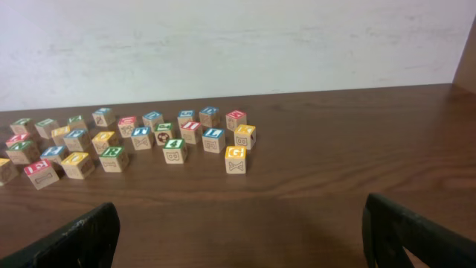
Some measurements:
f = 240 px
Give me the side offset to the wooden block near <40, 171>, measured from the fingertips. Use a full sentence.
The horizontal offset in the image from the tool tip to the wooden block near <40, 171> is 29.1 cm to the left.
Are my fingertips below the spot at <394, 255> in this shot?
No.
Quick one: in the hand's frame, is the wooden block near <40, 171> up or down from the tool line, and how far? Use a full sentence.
In gripper coordinates, the vertical correction needed to align with the wooden block near <40, 171> is 12.8 cm down.
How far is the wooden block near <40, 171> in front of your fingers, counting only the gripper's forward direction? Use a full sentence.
In the gripper's forward direction, the gap from the tips to the wooden block near <40, 171> measures 22.5 cm.
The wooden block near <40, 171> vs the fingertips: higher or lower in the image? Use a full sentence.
In the image, the wooden block near <40, 171> appears higher than the fingertips.
